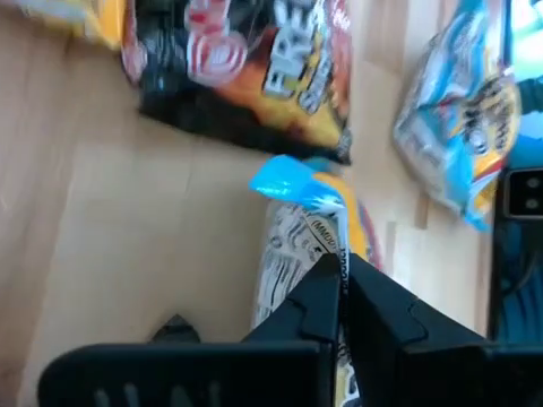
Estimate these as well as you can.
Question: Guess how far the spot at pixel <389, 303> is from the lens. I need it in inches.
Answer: Approximately 2.8 inches

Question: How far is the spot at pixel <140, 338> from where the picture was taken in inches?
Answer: Approximately 5.9 inches

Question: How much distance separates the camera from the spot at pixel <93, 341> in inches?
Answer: Approximately 5.5 inches

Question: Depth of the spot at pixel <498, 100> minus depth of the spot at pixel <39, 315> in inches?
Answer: Approximately 3.8 inches

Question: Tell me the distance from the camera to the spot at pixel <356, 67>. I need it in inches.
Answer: Approximately 8.9 inches

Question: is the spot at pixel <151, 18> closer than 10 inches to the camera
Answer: Yes

